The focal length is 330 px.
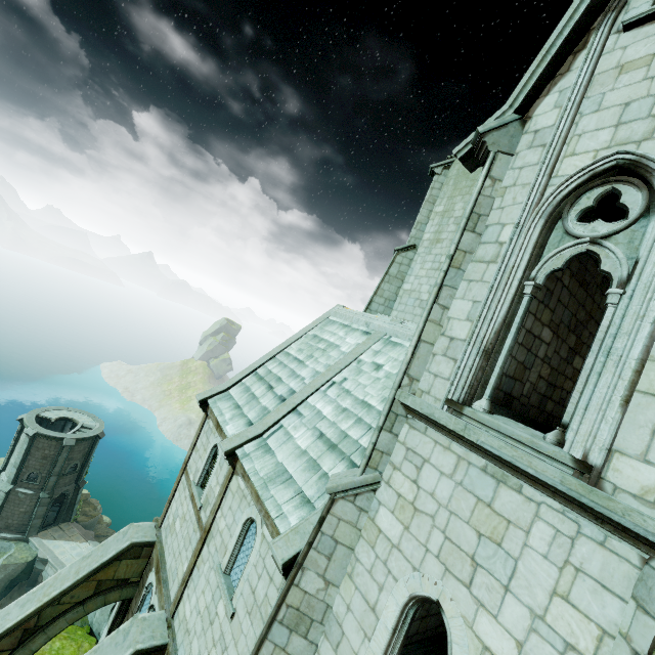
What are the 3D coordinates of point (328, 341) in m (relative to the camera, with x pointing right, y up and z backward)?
(0.02, -0.57, -13.62)

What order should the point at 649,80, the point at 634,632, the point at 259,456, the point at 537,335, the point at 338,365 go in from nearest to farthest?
the point at 634,632 → the point at 649,80 → the point at 537,335 → the point at 259,456 → the point at 338,365

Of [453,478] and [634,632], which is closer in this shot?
[634,632]

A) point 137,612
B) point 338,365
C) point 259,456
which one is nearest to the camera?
point 259,456

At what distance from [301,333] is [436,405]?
1023 centimetres

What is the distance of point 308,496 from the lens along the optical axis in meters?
7.83

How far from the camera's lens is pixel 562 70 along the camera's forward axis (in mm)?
5723

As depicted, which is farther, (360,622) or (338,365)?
(338,365)

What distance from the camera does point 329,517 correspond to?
5922 mm

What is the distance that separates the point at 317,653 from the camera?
18.7ft

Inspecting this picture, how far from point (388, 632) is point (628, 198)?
7.08 m

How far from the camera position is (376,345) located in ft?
39.2

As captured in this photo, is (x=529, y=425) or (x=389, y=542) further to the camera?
(x=529, y=425)

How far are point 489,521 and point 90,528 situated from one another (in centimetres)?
4682

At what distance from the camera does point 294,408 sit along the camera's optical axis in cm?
1078

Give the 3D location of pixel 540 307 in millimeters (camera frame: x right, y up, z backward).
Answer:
(4703, 440, -7219)

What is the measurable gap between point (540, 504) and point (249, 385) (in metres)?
11.0

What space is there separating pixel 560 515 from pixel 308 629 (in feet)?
15.8

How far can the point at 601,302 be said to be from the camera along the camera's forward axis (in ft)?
28.7

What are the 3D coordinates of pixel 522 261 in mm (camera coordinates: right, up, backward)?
(3079, 1042, -5172)

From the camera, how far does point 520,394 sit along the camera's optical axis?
752cm

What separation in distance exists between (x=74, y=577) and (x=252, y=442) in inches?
348

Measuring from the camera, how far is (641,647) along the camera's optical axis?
9.59ft
